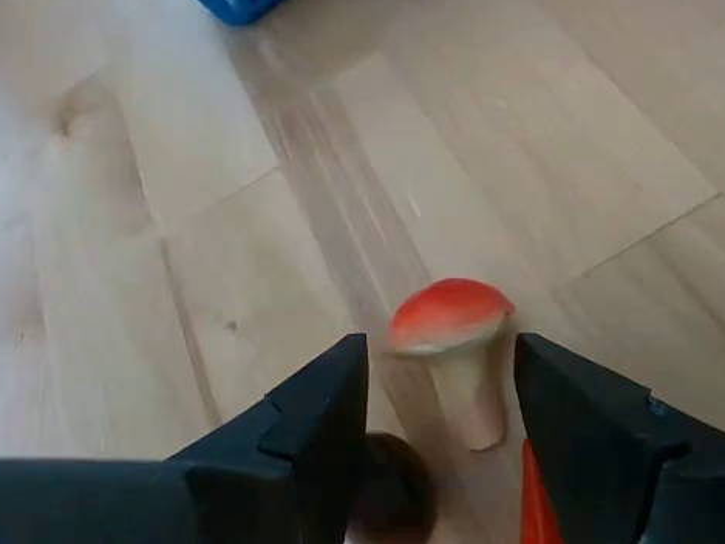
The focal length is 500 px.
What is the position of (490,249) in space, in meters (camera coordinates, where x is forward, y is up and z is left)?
(0.125, 0.006, -0.033)

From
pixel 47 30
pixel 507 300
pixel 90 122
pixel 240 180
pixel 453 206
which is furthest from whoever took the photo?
pixel 47 30

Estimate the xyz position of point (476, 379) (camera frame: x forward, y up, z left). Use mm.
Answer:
(108, -24, -25)

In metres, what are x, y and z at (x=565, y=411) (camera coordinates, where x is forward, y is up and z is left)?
(0.081, -0.023, -0.034)

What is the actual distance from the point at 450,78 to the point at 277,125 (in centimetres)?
5.8

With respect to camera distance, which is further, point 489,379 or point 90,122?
point 90,122

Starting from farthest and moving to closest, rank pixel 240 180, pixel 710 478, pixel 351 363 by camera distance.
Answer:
pixel 240 180 > pixel 351 363 > pixel 710 478

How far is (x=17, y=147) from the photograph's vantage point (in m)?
0.213

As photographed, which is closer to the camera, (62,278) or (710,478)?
(710,478)

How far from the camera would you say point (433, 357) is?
4.32 inches

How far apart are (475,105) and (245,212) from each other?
2.99 inches

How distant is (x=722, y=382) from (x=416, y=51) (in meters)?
0.124

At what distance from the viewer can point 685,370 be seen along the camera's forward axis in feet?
0.327

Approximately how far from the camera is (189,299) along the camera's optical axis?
0.152 meters

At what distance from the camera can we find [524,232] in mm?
123

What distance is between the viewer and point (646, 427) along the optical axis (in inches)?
2.45

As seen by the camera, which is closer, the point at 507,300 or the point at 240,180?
the point at 507,300

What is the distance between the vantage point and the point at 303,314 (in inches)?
5.39

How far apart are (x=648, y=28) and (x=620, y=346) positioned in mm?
90

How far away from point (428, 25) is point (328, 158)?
0.181 ft

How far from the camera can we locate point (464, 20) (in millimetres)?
156

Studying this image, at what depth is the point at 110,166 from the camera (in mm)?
188

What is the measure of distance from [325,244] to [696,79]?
0.107 metres
